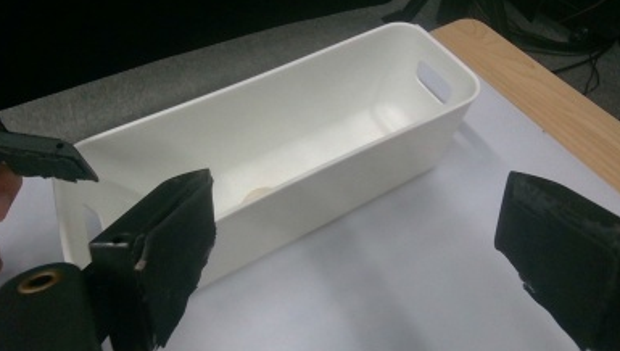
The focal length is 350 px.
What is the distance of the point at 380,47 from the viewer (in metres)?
0.290

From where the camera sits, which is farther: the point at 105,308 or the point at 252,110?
the point at 252,110

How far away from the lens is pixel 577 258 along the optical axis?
0.226 feet

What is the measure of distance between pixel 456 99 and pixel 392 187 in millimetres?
87

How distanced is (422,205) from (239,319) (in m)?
0.172

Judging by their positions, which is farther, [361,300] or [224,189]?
[224,189]

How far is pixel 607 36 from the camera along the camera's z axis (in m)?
1.287

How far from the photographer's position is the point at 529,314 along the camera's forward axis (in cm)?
24.6

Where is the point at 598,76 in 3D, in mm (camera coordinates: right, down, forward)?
(1078, -370, 1262)

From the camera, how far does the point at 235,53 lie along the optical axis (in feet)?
4.630

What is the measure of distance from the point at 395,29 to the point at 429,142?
0.326 feet

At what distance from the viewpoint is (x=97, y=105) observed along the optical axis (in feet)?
4.283

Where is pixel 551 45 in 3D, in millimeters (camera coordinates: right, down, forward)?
(915, -491, 1282)

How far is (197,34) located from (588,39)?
1475mm

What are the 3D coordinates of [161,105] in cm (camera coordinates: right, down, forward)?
(-54.1, -25.7, 129.0)

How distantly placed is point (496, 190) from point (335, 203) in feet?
0.490

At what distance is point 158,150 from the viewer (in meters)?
0.260

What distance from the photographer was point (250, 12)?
3.958 ft

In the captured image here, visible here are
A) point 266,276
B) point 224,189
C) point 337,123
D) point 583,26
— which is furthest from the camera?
point 583,26

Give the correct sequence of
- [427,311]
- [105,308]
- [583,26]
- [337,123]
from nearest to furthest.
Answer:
[105,308] → [427,311] → [337,123] → [583,26]

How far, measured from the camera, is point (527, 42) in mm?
1282

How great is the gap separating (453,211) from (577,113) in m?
0.210

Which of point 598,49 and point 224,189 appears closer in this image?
point 224,189
